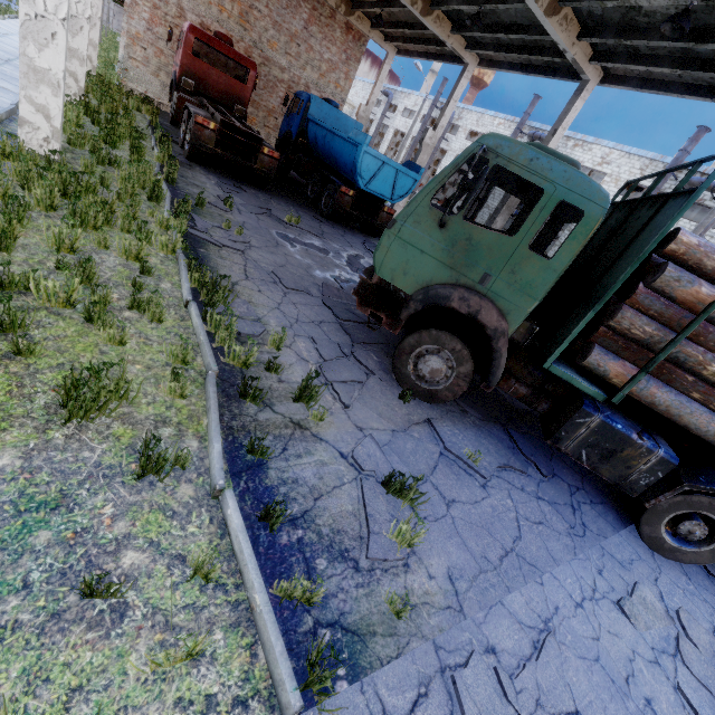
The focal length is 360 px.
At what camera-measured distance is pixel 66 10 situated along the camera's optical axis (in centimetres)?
601

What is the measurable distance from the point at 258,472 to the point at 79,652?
5.37 feet

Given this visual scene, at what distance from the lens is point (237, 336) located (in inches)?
197

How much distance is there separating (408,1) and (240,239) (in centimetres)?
1216

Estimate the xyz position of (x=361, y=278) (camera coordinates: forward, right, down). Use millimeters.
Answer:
(5410, 59, -1192)

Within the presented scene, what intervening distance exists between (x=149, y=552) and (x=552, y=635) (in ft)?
11.7

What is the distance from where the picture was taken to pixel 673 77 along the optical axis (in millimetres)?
9789

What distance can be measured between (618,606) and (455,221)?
4.97 meters

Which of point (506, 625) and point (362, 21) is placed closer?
point (506, 625)

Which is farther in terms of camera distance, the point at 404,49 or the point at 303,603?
the point at 404,49

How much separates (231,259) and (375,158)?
325 inches

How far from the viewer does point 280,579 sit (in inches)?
107

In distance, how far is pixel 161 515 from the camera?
269 centimetres

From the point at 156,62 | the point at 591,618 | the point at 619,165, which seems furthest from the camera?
the point at 619,165

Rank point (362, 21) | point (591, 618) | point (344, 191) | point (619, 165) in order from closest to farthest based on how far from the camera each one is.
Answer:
point (591, 618)
point (344, 191)
point (362, 21)
point (619, 165)

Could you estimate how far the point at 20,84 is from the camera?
630 cm

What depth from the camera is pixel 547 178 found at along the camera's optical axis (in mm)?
4262

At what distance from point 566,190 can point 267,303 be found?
4631mm

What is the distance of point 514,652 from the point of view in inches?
121

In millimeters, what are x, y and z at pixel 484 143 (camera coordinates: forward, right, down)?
(4363, 1548, -2611)

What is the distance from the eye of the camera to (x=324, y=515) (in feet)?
10.9

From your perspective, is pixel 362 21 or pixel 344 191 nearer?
pixel 344 191

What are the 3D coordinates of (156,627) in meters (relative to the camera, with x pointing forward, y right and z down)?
(2.17, -1.22, 1.64)
